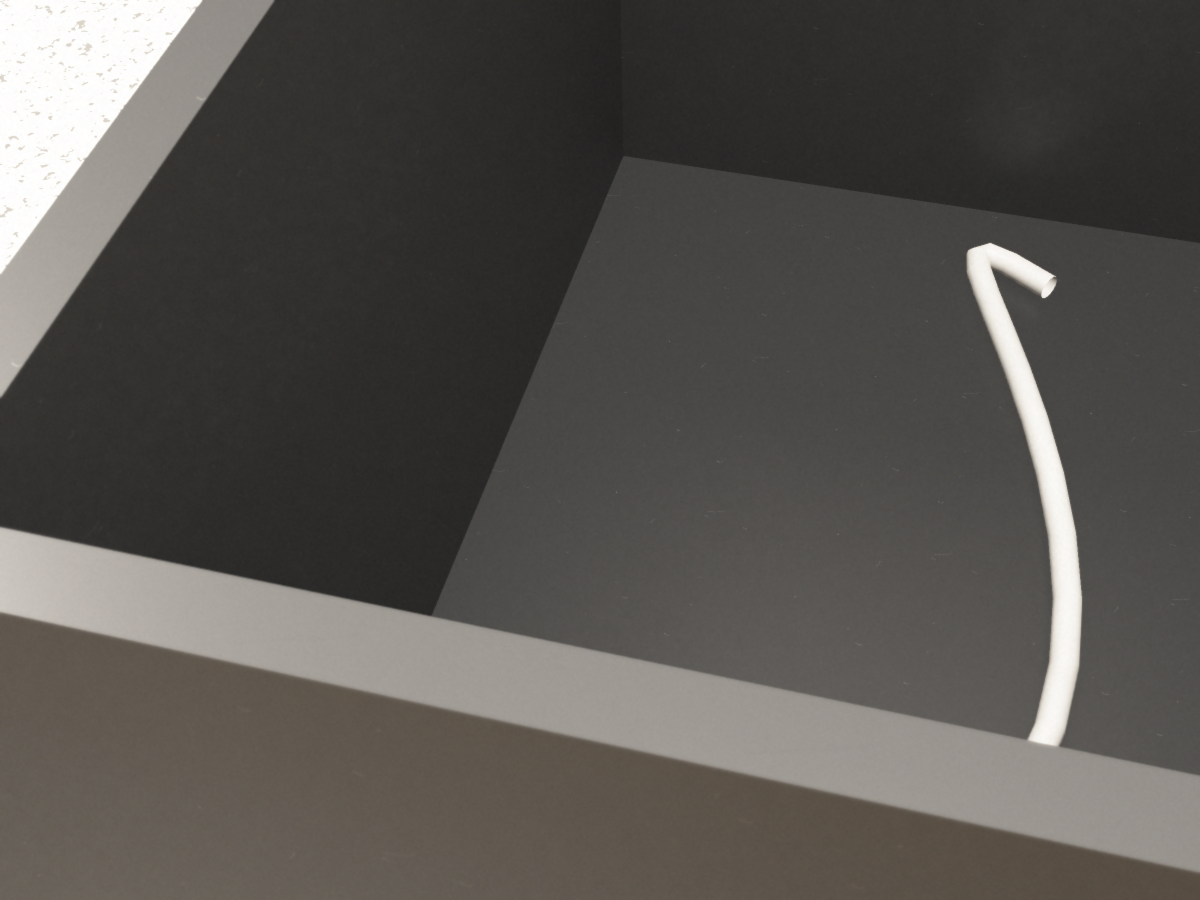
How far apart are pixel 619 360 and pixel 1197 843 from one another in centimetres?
29.0

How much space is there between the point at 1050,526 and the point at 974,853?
0.786 ft

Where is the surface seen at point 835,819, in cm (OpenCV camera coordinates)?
(2.2, 3.4, 16.5)

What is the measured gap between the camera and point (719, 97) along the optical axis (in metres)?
0.469

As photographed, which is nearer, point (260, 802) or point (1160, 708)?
point (260, 802)

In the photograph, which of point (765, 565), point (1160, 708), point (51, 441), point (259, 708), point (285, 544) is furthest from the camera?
point (765, 565)

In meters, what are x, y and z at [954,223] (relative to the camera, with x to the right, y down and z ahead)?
(0.093, -0.059, 0.469)

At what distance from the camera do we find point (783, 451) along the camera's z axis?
16.36 inches

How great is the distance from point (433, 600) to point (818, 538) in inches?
3.40

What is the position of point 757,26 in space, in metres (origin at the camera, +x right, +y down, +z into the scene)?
(0.040, -0.107, 0.450)

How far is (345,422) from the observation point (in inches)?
12.19

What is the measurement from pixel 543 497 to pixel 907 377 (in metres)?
0.094

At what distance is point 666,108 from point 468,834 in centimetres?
32.0

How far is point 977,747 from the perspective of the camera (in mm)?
164

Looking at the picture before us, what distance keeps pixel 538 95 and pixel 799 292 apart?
9.5cm

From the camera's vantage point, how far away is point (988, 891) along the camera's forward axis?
6.55 inches

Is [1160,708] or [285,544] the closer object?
[285,544]

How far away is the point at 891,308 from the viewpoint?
17.62 inches

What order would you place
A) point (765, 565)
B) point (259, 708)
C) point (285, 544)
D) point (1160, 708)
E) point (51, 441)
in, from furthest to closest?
point (765, 565) > point (1160, 708) > point (285, 544) > point (51, 441) > point (259, 708)

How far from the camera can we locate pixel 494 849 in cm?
18.6

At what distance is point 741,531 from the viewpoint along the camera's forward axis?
400 millimetres

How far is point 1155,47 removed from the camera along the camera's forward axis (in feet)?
1.392

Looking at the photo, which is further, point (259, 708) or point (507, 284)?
point (507, 284)
